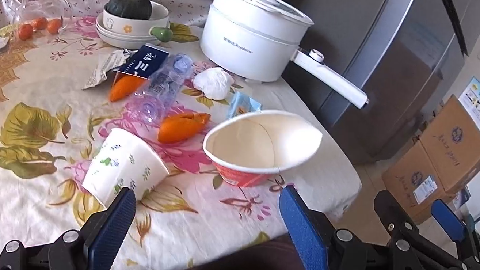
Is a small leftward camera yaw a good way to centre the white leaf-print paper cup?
yes
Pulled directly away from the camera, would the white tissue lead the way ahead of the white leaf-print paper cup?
yes
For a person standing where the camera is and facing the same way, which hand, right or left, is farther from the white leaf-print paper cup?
right
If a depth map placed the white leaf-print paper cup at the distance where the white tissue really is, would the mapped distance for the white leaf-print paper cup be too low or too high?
too high
